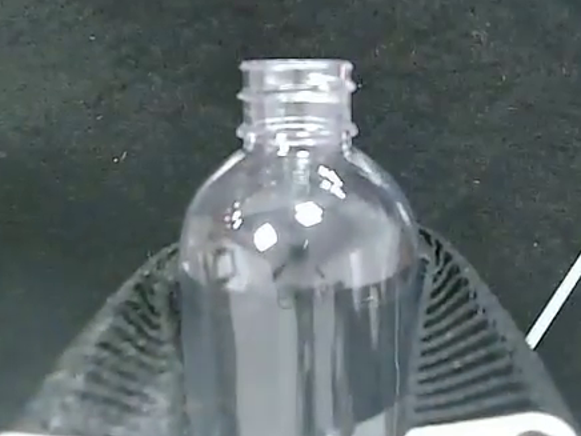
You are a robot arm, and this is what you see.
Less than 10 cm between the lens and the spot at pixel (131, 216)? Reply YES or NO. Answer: NO
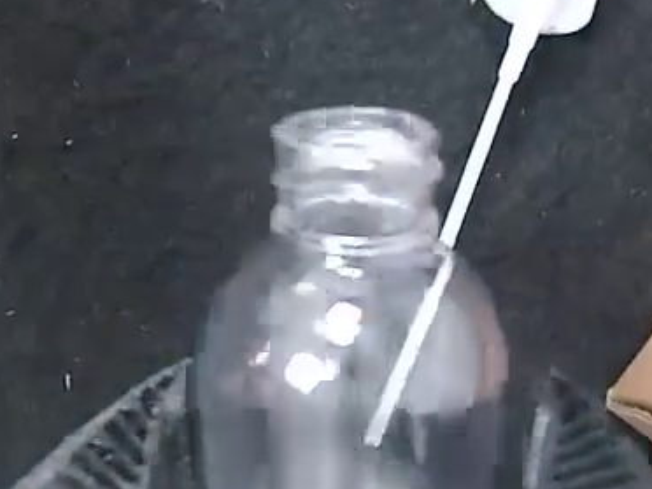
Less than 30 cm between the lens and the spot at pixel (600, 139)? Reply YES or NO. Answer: YES
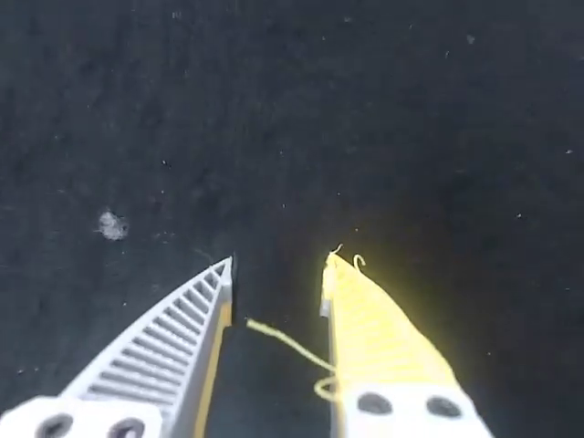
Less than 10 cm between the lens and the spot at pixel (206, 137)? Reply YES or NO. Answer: NO
